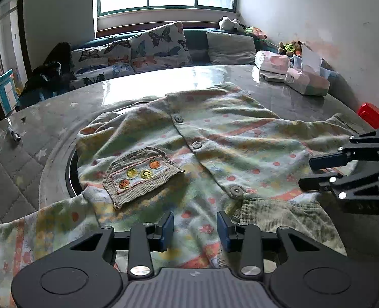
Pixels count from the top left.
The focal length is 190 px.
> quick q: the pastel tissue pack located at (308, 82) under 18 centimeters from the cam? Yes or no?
no
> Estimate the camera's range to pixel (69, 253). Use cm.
6.0 centimeters
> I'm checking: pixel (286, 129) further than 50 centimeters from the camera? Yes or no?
no
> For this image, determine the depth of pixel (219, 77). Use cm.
48.2 centimeters
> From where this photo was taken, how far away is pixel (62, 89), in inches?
52.8 inches
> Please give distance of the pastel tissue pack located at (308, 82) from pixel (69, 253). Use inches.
22.2 inches
